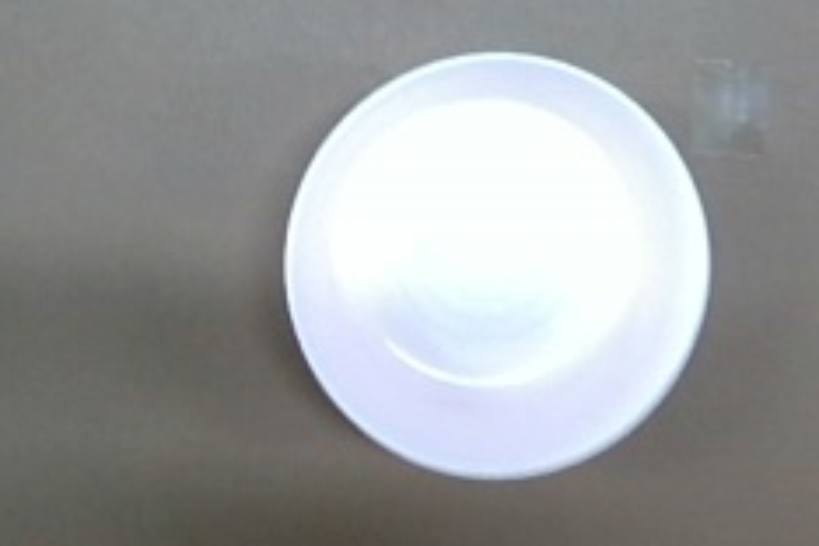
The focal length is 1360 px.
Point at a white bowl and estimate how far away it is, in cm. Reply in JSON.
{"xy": [498, 250], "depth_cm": 42.4}
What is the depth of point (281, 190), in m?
0.415
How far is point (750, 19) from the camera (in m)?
0.430
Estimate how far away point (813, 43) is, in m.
0.433
